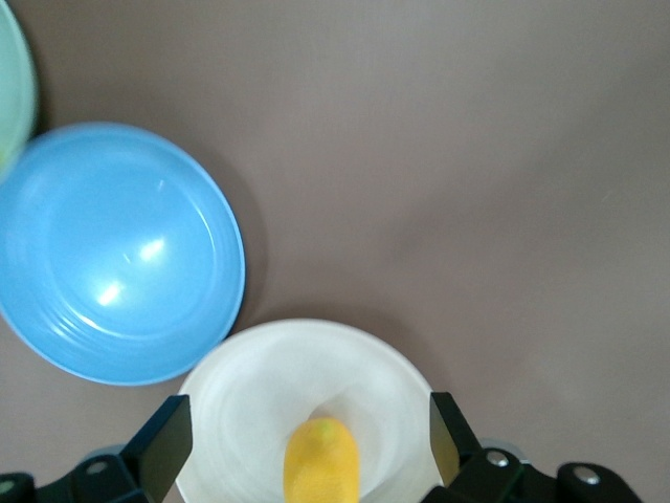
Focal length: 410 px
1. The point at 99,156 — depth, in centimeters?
29.6 cm.
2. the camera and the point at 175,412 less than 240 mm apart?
Yes.
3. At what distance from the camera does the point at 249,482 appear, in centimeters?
33.9 cm.
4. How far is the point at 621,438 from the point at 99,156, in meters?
0.471 m.
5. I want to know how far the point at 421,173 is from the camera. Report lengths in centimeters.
31.3 cm.
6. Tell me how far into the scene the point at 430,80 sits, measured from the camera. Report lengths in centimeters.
30.1 cm.
